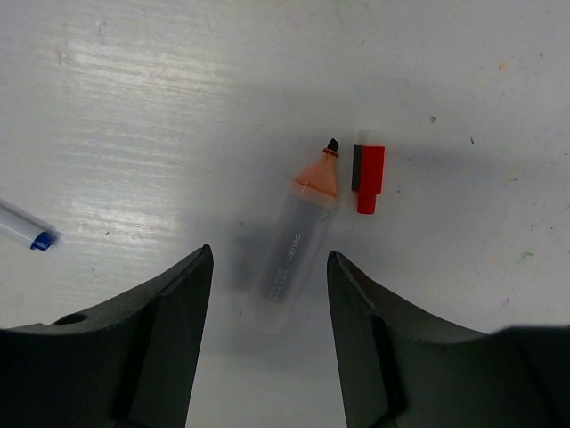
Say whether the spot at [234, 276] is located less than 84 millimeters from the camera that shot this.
no
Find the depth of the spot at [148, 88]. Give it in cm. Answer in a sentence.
Along the camera's viewing axis, the spot at [148, 88] is 15.7 centimeters out.
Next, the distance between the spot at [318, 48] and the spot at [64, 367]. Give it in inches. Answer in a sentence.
Going straight from the spot at [318, 48] to the spot at [64, 367] covers 6.2 inches.
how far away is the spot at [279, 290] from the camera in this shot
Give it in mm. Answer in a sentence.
In this image, the depth of the spot at [279, 290] is roughly 187 millimeters.
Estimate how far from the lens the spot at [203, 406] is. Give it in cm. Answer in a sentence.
Relative to the camera, the spot at [203, 406] sits at a depth of 20.2 centimeters.
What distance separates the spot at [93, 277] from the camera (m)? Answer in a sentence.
The estimated depth of the spot at [93, 277] from the camera is 0.174 meters.
